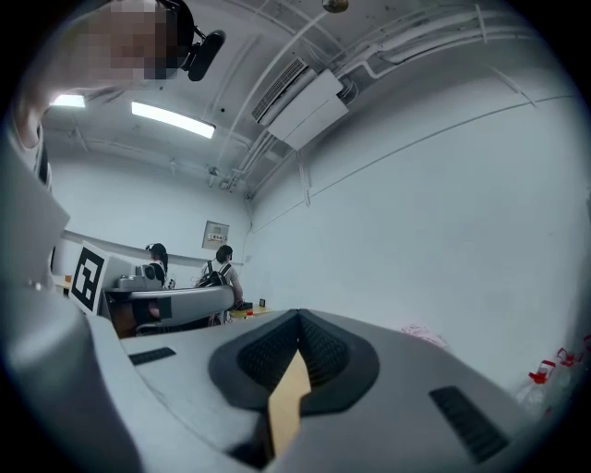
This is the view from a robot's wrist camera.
Q1. Depth ordering question: the point at (249, 188) in front of the point at (337, 205) relative to the camera? (yes/no)
A1. No.

Q2. I want to know how far the point at (273, 305) is from the camera. (in m) Digits only.
A2. 1.92

Q3. Using depth, how far is the point at (337, 205) from the point at (220, 227) in m? Digits only.
A3. 2.38

Q4. When you look at this photo, can you tell me which of the two, the point at (237, 236) or the point at (380, 278), is positioned farther away from the camera that took it?
A4. point at (237, 236)

Q5. distance camera the point at (192, 183)
(in m) Digits only.
A5. 2.37

Q6. How far into the scene is the point at (220, 227), counting from the camera in m? Digits only.
A6. 2.65

